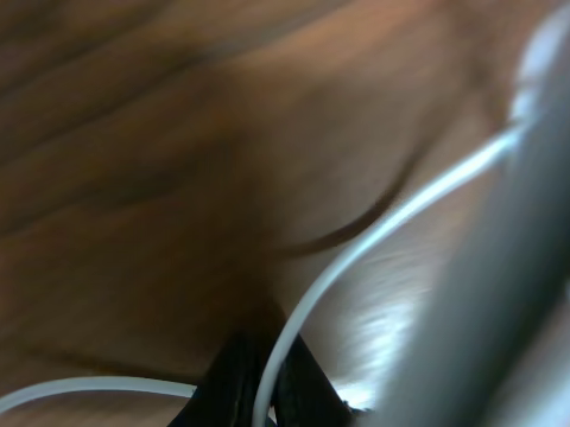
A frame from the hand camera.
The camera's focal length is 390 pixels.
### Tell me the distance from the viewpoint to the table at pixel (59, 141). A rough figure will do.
8 cm or so.

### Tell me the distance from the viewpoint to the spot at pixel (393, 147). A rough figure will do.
9 cm or so.

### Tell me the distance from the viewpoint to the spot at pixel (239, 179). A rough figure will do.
9 cm or so.

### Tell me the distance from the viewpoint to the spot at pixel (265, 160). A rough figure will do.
9 cm or so.

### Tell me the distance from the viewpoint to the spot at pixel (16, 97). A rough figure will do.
8 cm or so.

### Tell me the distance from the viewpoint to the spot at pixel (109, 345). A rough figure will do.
9 cm or so.

